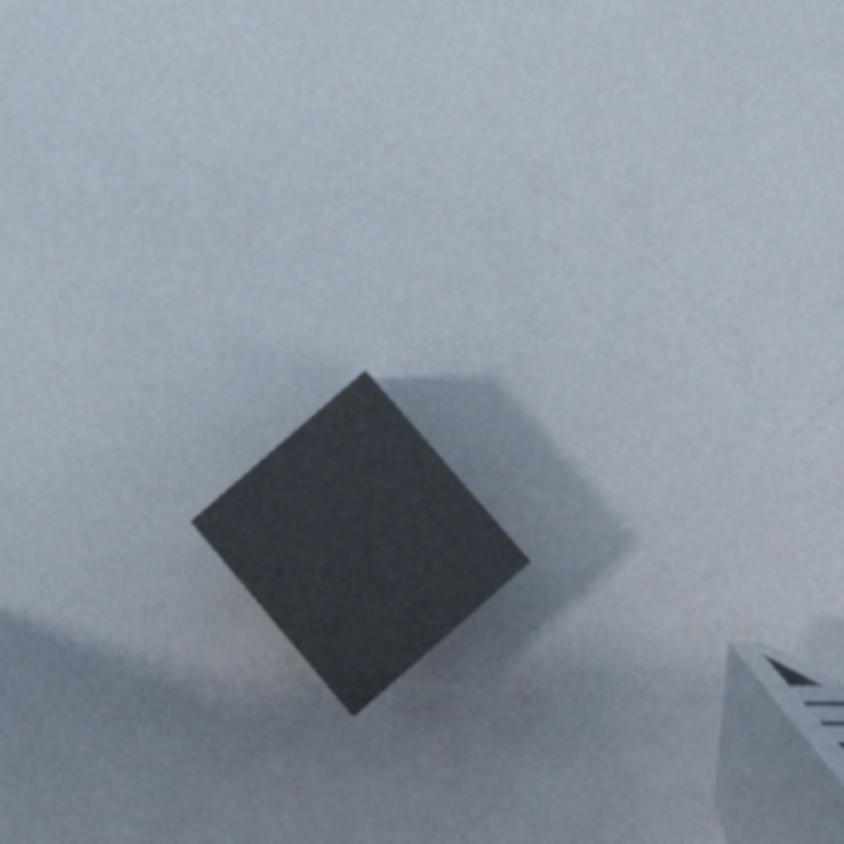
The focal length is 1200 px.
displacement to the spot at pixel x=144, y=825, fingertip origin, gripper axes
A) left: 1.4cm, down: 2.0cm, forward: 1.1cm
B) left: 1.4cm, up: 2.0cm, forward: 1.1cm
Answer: A
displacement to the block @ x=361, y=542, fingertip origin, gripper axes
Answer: right: 1.0cm, up: 1.8cm, forward: 0.3cm
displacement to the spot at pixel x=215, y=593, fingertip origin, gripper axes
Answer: left: 0.6cm, up: 0.3cm, forward: 2.0cm
